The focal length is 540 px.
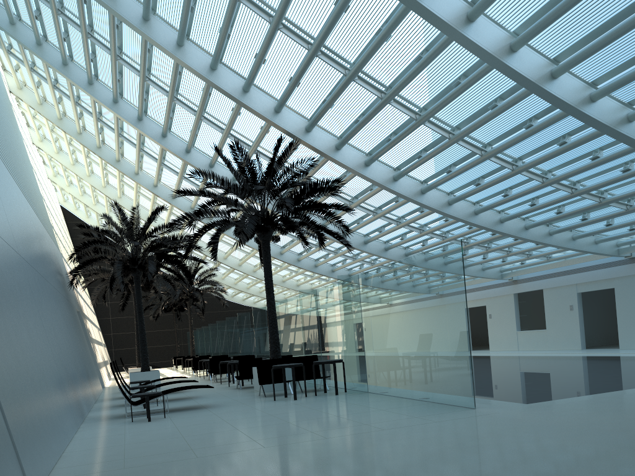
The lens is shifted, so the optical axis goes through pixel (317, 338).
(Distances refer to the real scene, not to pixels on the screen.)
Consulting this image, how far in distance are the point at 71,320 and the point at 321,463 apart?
1311cm

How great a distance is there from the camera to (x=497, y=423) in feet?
23.1

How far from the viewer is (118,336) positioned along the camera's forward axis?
42060 mm

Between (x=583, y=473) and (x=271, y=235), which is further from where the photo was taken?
(x=271, y=235)

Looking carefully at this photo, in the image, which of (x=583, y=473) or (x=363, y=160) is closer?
(x=583, y=473)

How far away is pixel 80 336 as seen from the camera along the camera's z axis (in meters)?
17.8

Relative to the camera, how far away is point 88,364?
1770cm

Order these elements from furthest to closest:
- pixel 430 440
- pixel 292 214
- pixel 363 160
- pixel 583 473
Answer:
pixel 363 160, pixel 292 214, pixel 430 440, pixel 583 473

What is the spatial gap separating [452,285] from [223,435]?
4279 millimetres

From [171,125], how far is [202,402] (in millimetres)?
11348

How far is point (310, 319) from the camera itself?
14678 mm

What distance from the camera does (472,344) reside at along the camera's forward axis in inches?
1382

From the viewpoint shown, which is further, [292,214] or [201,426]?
[292,214]

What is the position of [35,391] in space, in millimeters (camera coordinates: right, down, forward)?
(-3599, 674, 6888)

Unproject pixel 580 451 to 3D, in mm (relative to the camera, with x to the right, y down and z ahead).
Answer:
(2528, 1085, 5191)

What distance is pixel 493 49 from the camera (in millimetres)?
9426

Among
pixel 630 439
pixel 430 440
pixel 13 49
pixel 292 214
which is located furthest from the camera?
pixel 13 49

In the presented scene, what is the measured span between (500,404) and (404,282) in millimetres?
2839

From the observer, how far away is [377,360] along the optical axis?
37.7 feet

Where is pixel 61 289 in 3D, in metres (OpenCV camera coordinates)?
(-7.78, -1.49, 16.44)

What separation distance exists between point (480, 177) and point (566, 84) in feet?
16.5

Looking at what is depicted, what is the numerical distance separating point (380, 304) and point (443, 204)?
6484mm

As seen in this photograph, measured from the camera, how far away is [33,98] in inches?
927
